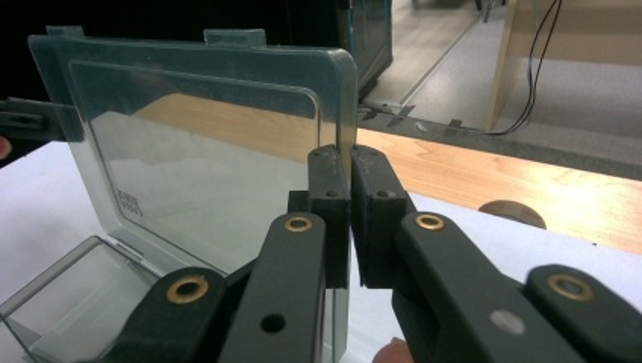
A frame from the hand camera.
Depth-wise, point (233, 15) or point (612, 229): which comes first? Reply in plain English.

That's point (612, 229).

Looking at this photo, would you say point (477, 41) is nearer to the camera than point (309, 44)? Answer yes or no.

No

In three-dimensional space, how far apart are point (233, 15) and point (494, 235)? Answer in cm. Reply in plain English.

Estimated: 112 cm.

Between point (267, 147) and point (494, 235), which is further from where the shot was taken? Reply in plain English.

Point (494, 235) is more distant.

Work out how far point (618, 74) is from the camera's viewpoint. Answer in cm. Reply in plain English.

Looks like 162 cm.

How far is point (618, 74) away from point (309, 44)? Answer in cm. Reply in plain English.

Looks like 155 cm.

